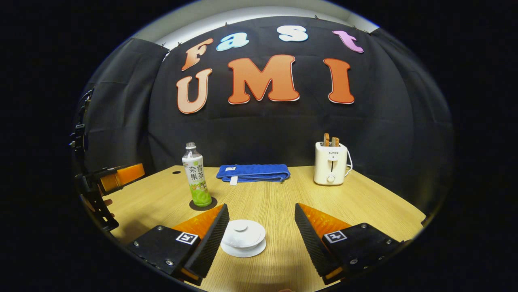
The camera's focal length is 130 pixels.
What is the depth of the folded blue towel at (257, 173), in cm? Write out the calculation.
Real span ≈ 34.8 cm
Edge pixels: (216, 175), (290, 173)
Span in the image = √((290 - 216)² + (175 - 173)²) = 74 px
Distance = focal length · real span / span in the image = 130 · 34.8 / 74 = 61.1 cm
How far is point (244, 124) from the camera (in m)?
0.692
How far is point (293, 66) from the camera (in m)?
0.551
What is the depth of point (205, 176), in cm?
63.1
